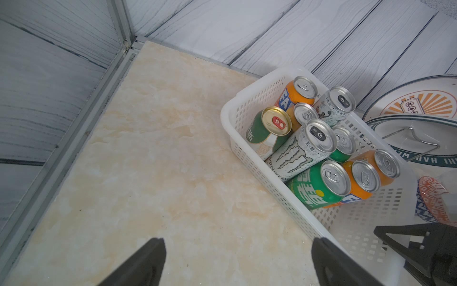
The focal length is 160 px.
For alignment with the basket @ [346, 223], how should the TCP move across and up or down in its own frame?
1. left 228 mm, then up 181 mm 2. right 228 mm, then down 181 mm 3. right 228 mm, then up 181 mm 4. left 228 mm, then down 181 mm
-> 2
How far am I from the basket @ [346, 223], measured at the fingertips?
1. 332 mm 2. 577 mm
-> 1
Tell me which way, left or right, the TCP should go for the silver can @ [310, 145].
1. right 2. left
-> 1
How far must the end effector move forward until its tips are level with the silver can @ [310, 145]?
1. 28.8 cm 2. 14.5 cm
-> 2
